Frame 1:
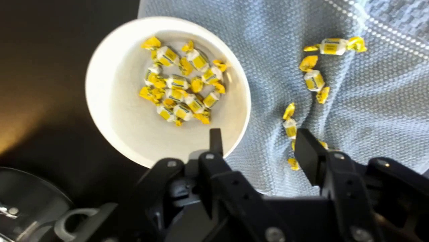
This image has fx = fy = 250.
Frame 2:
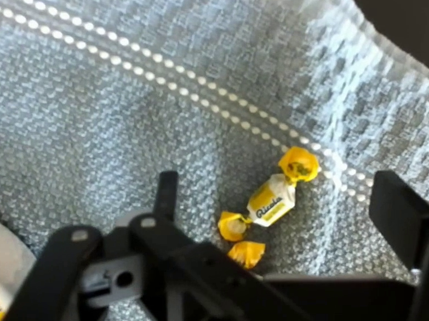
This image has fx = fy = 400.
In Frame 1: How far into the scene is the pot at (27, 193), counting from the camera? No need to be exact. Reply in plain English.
About 15 inches.
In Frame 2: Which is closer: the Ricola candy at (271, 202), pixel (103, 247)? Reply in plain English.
Closer: pixel (103, 247)
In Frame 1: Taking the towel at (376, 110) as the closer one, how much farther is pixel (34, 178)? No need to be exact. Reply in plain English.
About 5 inches.
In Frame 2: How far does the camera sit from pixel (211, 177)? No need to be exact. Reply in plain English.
It's 7 inches away.
